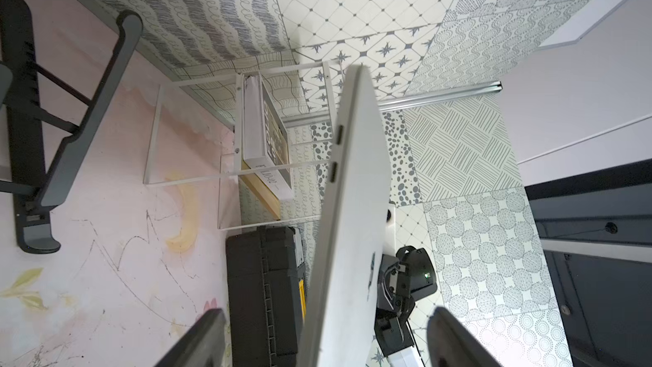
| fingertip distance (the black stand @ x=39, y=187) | 34.4 centimetres |
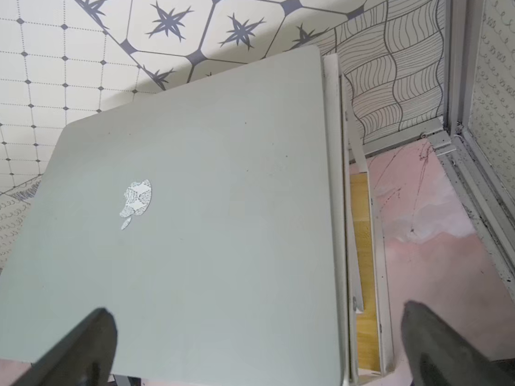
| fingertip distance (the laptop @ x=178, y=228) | 13.4 centimetres |
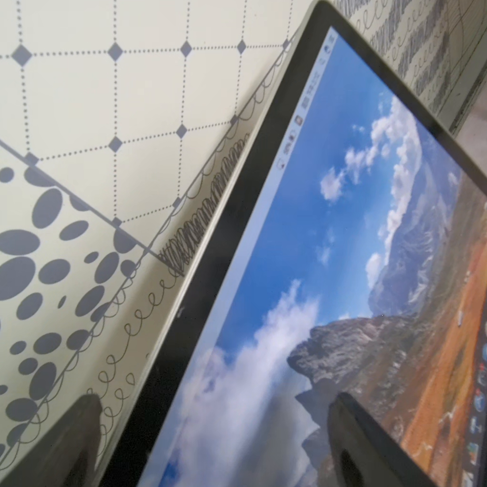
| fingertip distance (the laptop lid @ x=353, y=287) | 8.1 centimetres |
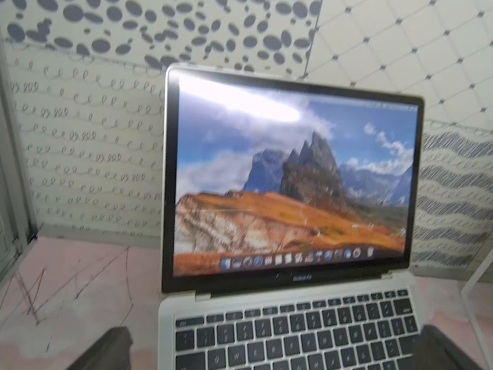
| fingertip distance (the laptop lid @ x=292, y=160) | 25.2 centimetres |
